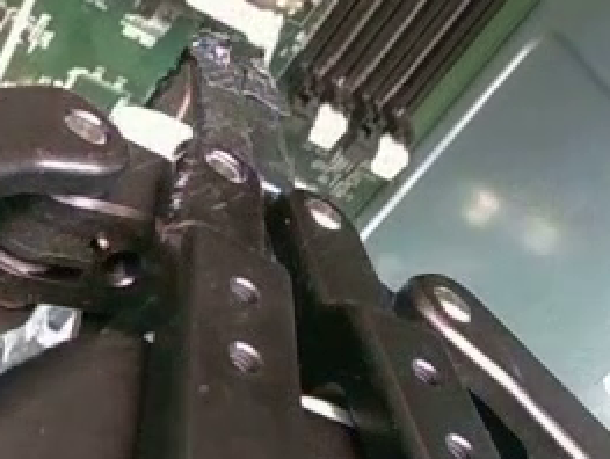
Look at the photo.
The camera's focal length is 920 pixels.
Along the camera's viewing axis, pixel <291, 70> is 25.1 centimeters out.
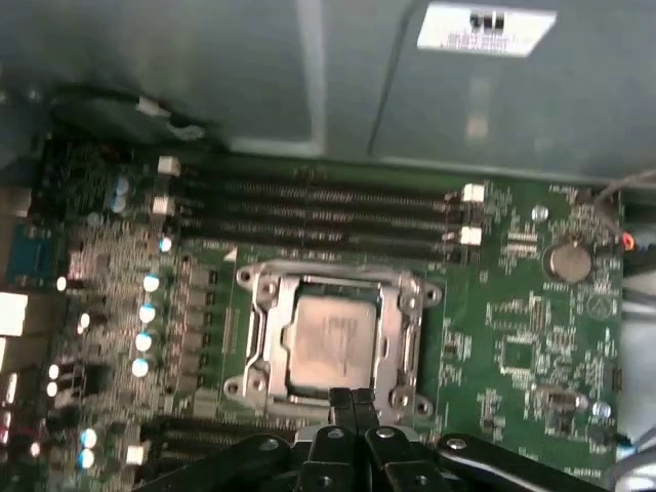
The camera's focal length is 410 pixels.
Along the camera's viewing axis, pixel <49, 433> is 18.4 centimeters out.
